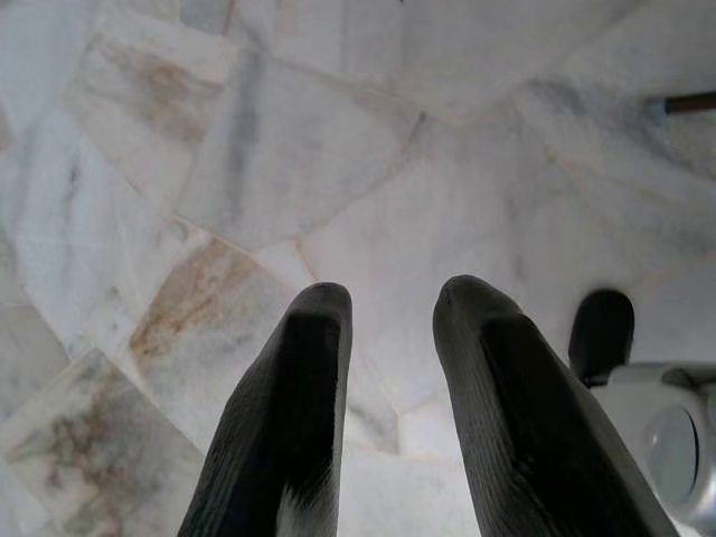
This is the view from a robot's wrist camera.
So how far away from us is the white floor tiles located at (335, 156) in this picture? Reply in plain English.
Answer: That's 71.0 cm.
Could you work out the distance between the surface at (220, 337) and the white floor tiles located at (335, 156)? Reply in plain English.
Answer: My estimate is 35.7 cm.
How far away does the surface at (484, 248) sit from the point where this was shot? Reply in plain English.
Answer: About 64.4 cm from the camera.
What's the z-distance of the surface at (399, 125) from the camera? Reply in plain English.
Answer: Roughly 67.9 cm.
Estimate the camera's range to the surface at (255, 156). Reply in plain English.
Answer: It's about 75.6 cm away.
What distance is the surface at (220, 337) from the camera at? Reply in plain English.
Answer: Estimated at 76.2 cm.
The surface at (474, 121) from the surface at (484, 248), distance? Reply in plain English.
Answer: approx 18.5 cm
